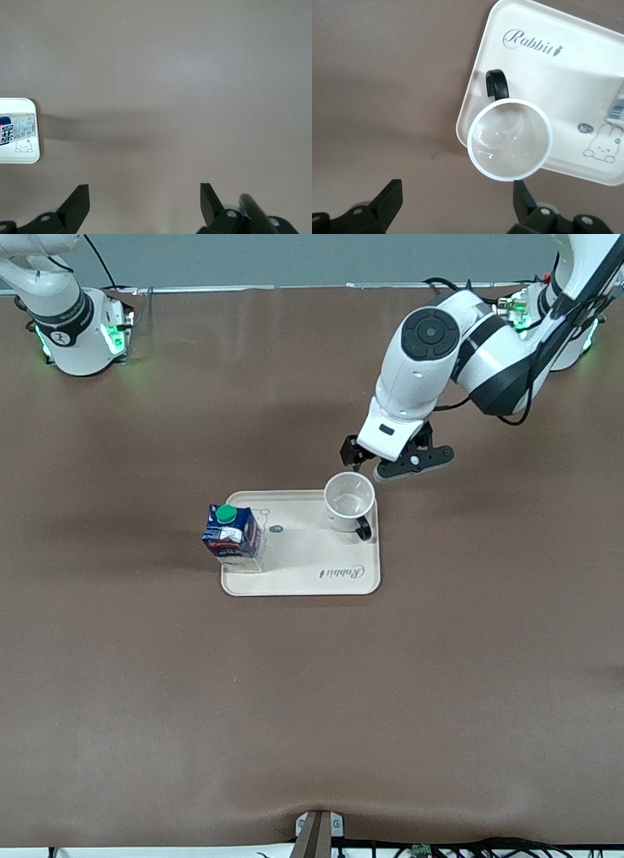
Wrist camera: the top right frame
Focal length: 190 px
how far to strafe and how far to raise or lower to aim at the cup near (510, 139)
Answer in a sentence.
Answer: The horizontal and vertical correction to target the cup near (510, 139) is 7.3 centimeters to the right and 2.0 centimeters up.
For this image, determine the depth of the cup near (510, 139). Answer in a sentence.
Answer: The camera is separated from the cup near (510, 139) by 29.3 centimeters.
